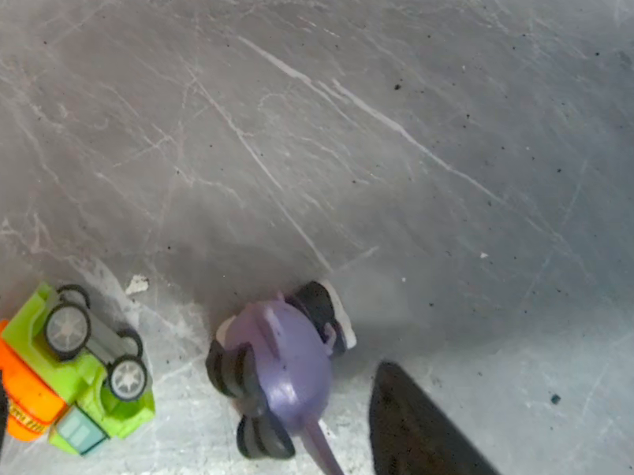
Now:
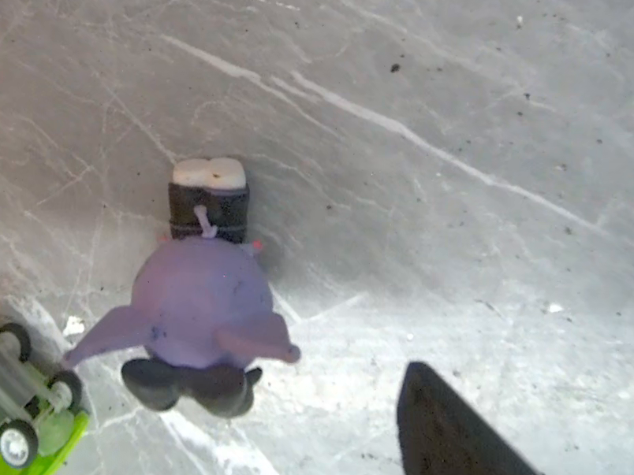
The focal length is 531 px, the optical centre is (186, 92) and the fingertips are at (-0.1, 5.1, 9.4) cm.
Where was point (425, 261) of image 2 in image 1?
[413, 223]
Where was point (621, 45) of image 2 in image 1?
[511, 92]
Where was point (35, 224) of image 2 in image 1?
[107, 186]
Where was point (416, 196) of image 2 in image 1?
[408, 176]
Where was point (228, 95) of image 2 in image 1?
[286, 90]
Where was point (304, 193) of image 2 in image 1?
[337, 170]
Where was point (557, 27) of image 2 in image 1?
[481, 76]
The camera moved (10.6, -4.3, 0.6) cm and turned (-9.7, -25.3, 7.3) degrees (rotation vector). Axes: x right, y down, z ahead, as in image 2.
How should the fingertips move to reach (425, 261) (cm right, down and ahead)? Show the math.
In image 1: (413, 223)
Lens distortion: small
With the camera's turn undone = (413, 223) rotated by (9.7, 25.3, -7.3) degrees = (788, 102)
Shift in x = 788 - 425 = 363 px
Pixels from centre = 788 - 186 = 602 px
Depth = (focal length * move right - pixels from centre * move ahead) / shift = (531 * 10.6 - 602 * 0.6) / 363 = (5628.6 - 361.2) / 363 = 5267.4 / 363 = 14.5 cm
Right of the camera ≈ 6.6 cm
Down from the camera ≈ 4.3 cm
From the fingertips = (right, down, depth) - fingertips = (6.6, 4.3, 14.5) - (-0.1, 5.1, 9.4) = (6.7, -0.8, 5.1) cm
Between the fingers? no
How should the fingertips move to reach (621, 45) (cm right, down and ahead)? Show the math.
In image 1: (511, 92)
Lens distortion: small
With the camera's turn undone = (511, 92) rotated by (9.7, 25.3, -7.3) degrees = (1004, -114)
Shift in x = 1004 - 621 = 383 px
Pixels from centre = 1004 - 186 = 818 px
Depth = (focal length * move right - pixels from centre * move ahead) / shift = (531 * 10.6 - 818 * 0.6) / 383 = (5628.6 - 490.8) / 383 = 5137.8 / 383 = 13.4 cm
Right of the camera = (x - centre x) * depth / focal length = (621 - 186) * 13.4 / 531 = 11.0 cm
Down from the camera = (y - centre y) * depth / focal length = (45 - 92) * 13.4 / 531 = -1.2 cm
From the fingertips = (right, down, depth) - fingertips = (11.0, -1.2, 13.4) - (-0.1, 5.1, 9.4) = (11.1, -6.3, 4.0) cm
Between the fingers? no
